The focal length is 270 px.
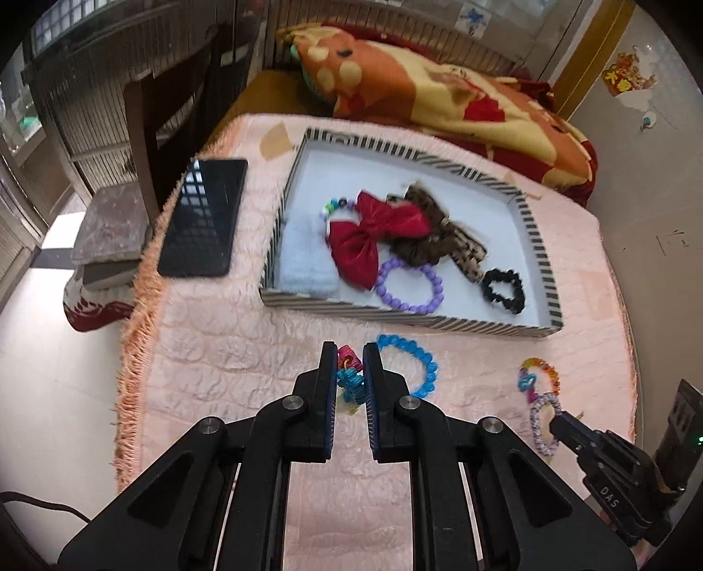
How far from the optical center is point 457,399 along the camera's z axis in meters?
0.23

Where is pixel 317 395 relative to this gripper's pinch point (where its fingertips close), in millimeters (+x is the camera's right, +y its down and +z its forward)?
(-10, 0, -49)

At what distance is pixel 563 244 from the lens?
38.2 cm

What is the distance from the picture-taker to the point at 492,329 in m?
0.24

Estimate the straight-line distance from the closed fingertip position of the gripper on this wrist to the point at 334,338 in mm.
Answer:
100

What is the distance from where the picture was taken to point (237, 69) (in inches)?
19.68

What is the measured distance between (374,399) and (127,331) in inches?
9.26

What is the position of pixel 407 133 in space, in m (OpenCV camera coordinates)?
(0.085, -0.224, 0.344)

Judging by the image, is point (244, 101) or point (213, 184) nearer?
point (213, 184)

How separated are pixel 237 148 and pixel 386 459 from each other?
14.27 inches

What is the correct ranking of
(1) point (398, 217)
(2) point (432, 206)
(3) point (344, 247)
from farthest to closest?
(2) point (432, 206) → (1) point (398, 217) → (3) point (344, 247)

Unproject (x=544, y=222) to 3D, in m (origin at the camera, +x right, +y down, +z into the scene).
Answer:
(0.355, -0.117, 0.387)

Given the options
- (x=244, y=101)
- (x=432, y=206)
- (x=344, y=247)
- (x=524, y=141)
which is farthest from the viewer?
(x=244, y=101)

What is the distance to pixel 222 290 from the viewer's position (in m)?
0.22

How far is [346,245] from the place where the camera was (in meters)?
0.24

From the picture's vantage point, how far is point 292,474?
6.83 inches

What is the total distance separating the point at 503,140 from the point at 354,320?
39.6 cm

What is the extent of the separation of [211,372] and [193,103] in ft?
1.65

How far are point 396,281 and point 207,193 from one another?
225 millimetres

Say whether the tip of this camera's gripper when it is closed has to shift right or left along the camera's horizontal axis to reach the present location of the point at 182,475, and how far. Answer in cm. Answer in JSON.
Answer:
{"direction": "left", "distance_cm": 4.3}

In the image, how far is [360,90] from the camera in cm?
30.4

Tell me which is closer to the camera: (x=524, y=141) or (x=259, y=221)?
(x=259, y=221)

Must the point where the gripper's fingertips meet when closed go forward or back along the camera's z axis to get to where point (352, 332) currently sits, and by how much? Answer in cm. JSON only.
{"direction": "forward", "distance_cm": 10.4}

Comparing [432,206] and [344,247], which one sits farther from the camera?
[432,206]

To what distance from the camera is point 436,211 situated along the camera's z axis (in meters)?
0.28

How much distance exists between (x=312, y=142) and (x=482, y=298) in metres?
0.28

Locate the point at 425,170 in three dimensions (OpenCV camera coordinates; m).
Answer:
(0.108, -0.163, 0.342)
